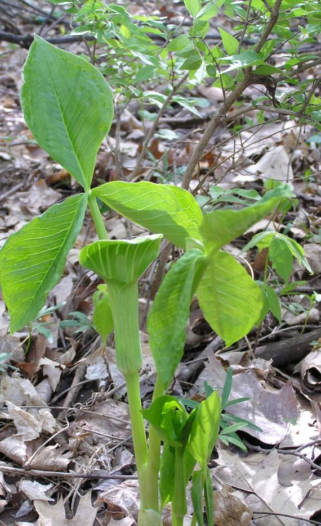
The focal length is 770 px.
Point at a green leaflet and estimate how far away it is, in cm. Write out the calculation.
Position in the image: (66, 108)
Edges: (41, 38), (88, 189)
Size in the image = √((88 − 41)² + (189 − 38)²) = 158 px
Real size ≈ 10.8 cm
Depth = focal length × real size / size in the image = 770 × 10.8 / 158 = 52.6 cm
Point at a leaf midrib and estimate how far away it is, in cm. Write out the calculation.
Position in the image: (66, 127)
Edges: (43, 55), (86, 190)
Size in the image = √((86 − 43)² + (190 − 55)²) = 142 px
Real size ≈ 9.8 cm
Depth = focal length × real size / size in the image = 770 × 9.8 / 142 = 53.1 cm
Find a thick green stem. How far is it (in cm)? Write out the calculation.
Position in the image: (131, 376)
Edges: (117, 281), (151, 524)
Size in the image = √((151 − 117)² + (524 − 281)²) = 245 px
Real size ≈ 17.3 cm
Depth = focal length × real size / size in the image = 770 × 17.3 / 245 = 54.4 cm
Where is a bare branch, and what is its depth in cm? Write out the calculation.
Position in the image: (155, 126)
Edges: (130, 178), (186, 73)
Size in the image = √((186 − 130)² + (178 − 73)²) = 119 px
Real size ≈ 14.2 cm
Depth = focal length × real size / size in the image = 770 × 14.2 / 119 = 91.9 cm
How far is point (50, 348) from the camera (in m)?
0.937
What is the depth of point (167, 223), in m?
0.510
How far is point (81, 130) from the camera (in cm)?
52.8
